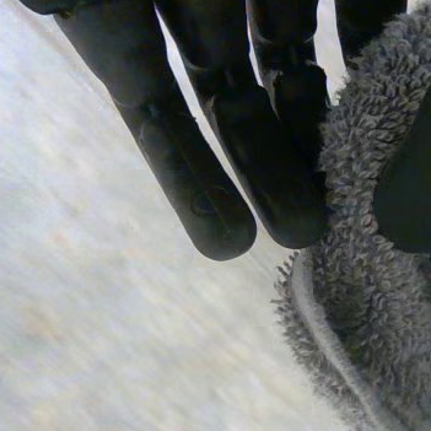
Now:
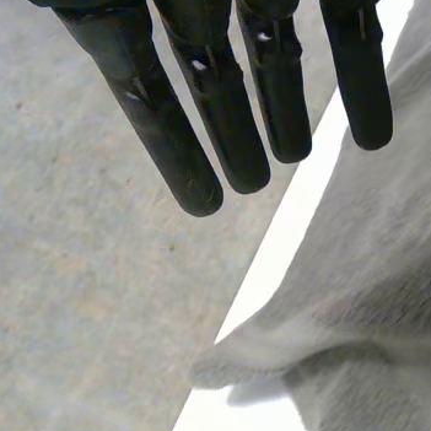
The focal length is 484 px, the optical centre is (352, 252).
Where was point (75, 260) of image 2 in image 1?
out of view
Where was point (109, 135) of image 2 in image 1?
[229, 352]
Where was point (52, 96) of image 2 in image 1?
[195, 307]
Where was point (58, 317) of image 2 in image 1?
out of view
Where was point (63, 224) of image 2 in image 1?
[158, 424]
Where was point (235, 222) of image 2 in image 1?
out of view
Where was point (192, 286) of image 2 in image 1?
out of view
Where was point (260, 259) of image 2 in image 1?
out of view
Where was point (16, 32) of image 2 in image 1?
[189, 250]
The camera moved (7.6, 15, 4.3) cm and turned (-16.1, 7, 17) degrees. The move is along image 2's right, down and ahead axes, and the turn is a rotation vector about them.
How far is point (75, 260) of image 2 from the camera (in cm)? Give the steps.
In image 1: out of view, so can't triangulate
Depth by eye ~ 56.6 cm
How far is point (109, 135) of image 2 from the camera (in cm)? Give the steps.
In image 1: (229, 352)
Lens distortion: small
Without the rotation = (229, 352) rotated by (16.1, -7, -17) degrees = (184, 258)
Disparity in y = 258 - 135 = 123 px
Pixels from centre = 258 - 252 = 6 px
Depth = (focal length * move down - pixels from centre * move ahead) / disparity = (484 * 15 - 6 * 4.3) / 123 = (7260 - 25.8) / 123 = 7234.2 / 123 = 58.8 cm
